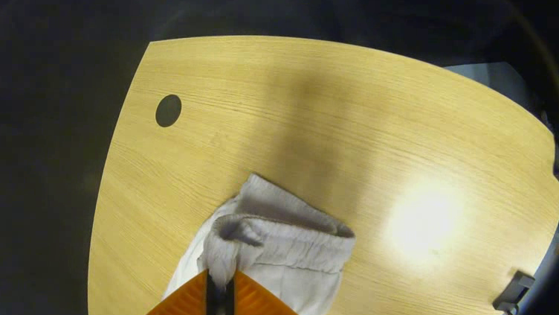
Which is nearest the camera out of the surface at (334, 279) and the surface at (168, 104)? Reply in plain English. When the surface at (334, 279) and the surface at (168, 104) are compared by distance to the camera, the closer is the surface at (334, 279).
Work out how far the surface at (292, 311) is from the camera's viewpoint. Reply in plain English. From the lens, the surface at (292, 311) is about 9.1 centimetres away.
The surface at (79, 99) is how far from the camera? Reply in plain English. The surface at (79, 99) has a depth from the camera of 28.9 centimetres.
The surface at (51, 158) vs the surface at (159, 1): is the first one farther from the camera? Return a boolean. False
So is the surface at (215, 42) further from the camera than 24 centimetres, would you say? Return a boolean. True
